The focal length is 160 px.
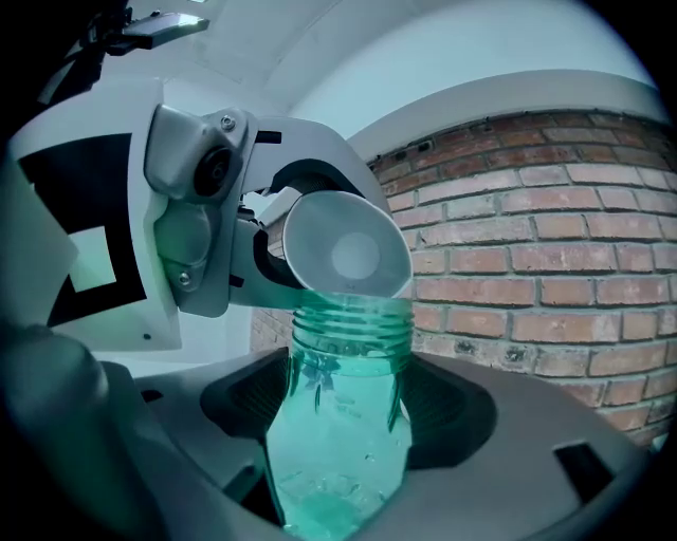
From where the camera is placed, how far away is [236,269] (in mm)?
89

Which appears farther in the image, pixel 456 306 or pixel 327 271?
pixel 456 306

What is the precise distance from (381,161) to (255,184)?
0.524 m

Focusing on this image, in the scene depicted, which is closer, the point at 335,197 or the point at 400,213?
the point at 335,197

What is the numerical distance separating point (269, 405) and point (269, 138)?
0.430 ft

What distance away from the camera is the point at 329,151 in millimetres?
90

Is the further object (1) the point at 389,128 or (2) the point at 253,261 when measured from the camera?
(1) the point at 389,128

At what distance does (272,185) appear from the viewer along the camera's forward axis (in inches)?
3.26

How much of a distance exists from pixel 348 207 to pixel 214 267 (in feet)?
0.304

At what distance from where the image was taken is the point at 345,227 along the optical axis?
0.108 meters

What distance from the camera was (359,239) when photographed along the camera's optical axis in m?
0.109

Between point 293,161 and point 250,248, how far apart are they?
0.059 meters

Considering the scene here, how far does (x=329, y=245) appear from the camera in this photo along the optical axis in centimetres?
11.1

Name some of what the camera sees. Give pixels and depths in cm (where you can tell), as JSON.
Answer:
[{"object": "clear green bottle", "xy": [339, 464]}, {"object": "cup", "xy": [345, 254], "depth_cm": 11.2}]

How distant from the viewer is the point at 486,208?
23.8 centimetres

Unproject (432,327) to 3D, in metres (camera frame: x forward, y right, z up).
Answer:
(0.280, 0.177, -0.109)

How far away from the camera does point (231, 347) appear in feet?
3.207

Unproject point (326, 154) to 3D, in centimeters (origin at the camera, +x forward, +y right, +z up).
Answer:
(8.9, -1.0, 7.5)
